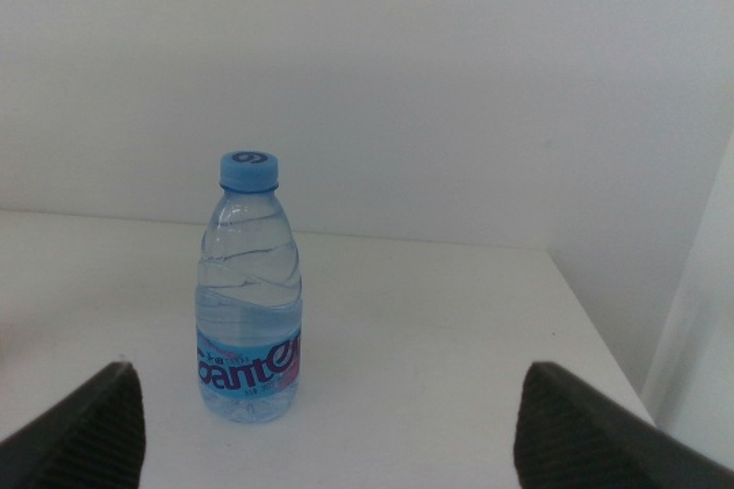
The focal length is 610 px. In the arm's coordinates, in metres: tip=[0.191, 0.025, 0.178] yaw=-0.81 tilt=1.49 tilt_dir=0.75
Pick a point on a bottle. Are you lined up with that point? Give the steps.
Bottle: pixel (249, 279)
Going straight down, the gripper lands: below the picture
Gap right in the picture: about -0.028 m
Gap up in the picture: about 0.202 m
Picture right, in the arm's axes = (cos(yaw), sin(yaw)) = (cos(-0.81), sin(-0.81)) = (0.689, -0.724)
Picture up, in the arm's axes = (-sin(yaw), cos(yaw)) = (0.724, 0.689)
Move = gap right * picture right + gap up * picture up = -0.028 * (0.689, -0.724) + 0.202 * (0.724, 0.689) = (0.127, 0.159) m
New position = tip + move = (0.191, 0.025) + (0.127, 0.159) = (0.318, 0.184) m
Distance to move = sqrt(0.127^2 + 0.159^2) = 0.203 m
Lined up (within 0.02 m)? 0.203 >= 0.02, so no
